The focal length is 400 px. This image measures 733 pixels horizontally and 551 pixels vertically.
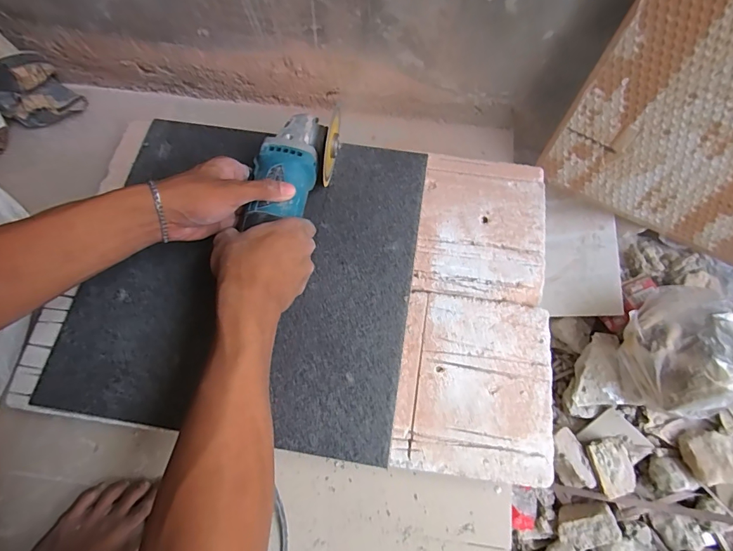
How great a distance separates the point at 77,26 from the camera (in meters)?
0.554

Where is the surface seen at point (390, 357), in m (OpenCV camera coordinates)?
(0.027, 0.092, 0.444)

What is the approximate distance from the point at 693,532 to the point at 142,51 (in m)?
0.995

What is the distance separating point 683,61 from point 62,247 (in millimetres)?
642

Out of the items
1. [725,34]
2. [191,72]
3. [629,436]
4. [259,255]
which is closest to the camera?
[259,255]

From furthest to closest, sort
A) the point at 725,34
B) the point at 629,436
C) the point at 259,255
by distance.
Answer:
the point at 629,436 > the point at 725,34 > the point at 259,255

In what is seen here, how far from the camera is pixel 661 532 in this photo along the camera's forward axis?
51.4cm

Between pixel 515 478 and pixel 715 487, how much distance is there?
12.05 inches

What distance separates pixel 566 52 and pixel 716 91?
0.176m

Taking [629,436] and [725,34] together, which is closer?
[725,34]

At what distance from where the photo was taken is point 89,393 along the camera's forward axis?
0.429 m

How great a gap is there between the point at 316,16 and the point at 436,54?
0.169 m

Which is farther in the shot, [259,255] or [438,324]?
[438,324]

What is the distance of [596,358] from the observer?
1.836ft

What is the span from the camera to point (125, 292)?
0.465m

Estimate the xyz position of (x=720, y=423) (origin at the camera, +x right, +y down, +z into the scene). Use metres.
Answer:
(0.458, 0.191, 0.512)

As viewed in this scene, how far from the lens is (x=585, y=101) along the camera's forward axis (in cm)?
49.9

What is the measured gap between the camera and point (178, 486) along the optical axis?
26.0 centimetres

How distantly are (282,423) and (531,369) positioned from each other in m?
0.283

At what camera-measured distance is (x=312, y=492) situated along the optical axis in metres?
0.472

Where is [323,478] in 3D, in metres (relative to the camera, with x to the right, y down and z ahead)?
(-0.052, 0.245, 0.477)

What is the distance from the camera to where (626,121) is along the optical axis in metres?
0.493
